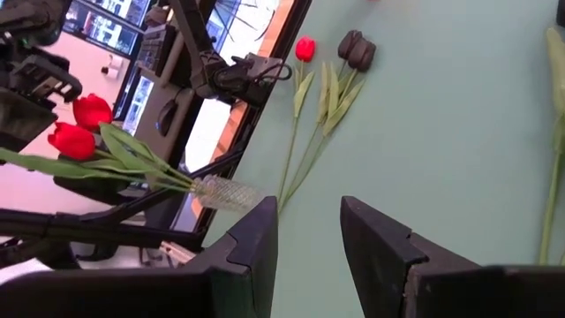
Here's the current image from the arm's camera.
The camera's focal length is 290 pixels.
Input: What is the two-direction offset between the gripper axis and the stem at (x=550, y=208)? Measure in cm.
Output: To center the stem at (x=550, y=208) on the tool axis, the gripper moves 20.4 centimetres right and 6.3 centimetres down.
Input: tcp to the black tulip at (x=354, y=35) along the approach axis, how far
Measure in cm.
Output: The axial distance from the jaws to the black tulip at (x=354, y=35) is 37.7 centimetres.
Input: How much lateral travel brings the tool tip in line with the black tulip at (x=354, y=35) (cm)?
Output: Relative to the jaws, the side-to-side position of the black tulip at (x=354, y=35) is 9.0 centimetres right.
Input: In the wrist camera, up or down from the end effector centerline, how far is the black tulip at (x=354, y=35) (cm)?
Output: From the hand camera's perspective, the black tulip at (x=354, y=35) is offset from the gripper centerline by 8.0 centimetres up.
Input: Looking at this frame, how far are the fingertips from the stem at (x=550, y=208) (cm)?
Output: Distance from the claw tips to the stem at (x=550, y=208) is estimated at 23.9 centimetres.
